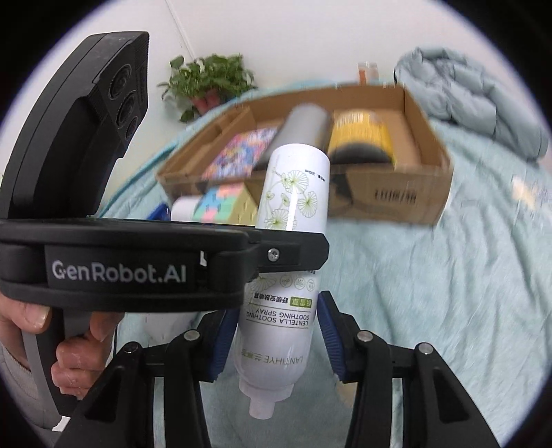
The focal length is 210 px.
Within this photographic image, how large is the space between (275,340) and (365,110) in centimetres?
49.4

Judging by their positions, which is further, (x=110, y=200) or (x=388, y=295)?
(x=110, y=200)

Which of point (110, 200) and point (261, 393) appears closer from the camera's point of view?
point (261, 393)

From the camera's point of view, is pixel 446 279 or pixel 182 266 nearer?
pixel 182 266

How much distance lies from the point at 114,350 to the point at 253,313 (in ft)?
0.87

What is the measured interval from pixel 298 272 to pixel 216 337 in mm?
50

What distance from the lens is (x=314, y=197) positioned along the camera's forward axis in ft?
0.38

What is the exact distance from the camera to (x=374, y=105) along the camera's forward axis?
1.213 ft

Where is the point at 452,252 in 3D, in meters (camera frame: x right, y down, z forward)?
(0.180, 0.015, 0.162)

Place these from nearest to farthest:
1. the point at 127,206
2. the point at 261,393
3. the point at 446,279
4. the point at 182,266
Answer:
the point at 182,266 → the point at 261,393 → the point at 446,279 → the point at 127,206

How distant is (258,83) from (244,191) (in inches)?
37.74

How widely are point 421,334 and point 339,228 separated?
14.1 centimetres

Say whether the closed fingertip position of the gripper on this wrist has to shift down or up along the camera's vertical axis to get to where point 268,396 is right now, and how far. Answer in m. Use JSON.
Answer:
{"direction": "down", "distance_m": 0.053}

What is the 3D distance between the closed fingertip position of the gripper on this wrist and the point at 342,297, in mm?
79

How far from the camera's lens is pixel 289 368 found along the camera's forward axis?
0.10m

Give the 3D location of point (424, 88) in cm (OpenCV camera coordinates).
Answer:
(33.8, -34.3, 30.2)

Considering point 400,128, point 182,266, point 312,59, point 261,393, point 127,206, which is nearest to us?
point 182,266

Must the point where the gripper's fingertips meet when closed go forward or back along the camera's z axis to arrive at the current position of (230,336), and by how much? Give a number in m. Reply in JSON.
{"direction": "back", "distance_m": 0.035}

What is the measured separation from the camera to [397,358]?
64mm

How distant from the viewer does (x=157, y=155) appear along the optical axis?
1.831ft

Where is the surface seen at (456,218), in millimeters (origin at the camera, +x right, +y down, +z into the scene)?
(209, -23, 180)

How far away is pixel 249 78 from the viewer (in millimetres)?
821

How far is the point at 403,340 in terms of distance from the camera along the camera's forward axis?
133 mm

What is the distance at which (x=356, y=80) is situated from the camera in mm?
704

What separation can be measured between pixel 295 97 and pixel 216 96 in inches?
25.40

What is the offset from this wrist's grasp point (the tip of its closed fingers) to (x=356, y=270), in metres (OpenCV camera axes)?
(0.075, -0.006, 0.063)

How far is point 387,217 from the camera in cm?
20.1
